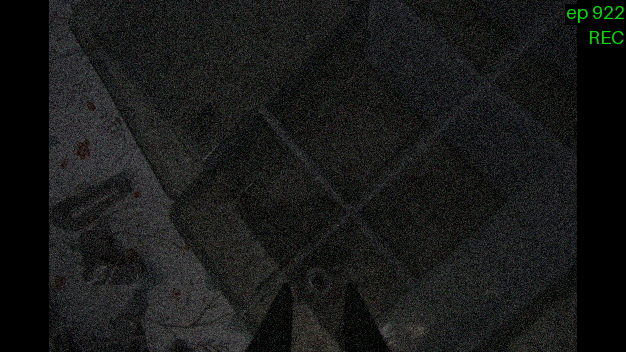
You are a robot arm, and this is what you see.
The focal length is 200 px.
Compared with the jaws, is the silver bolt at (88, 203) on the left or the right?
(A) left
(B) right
A
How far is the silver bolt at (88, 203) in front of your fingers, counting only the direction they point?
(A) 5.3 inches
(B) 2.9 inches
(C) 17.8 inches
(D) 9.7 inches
B
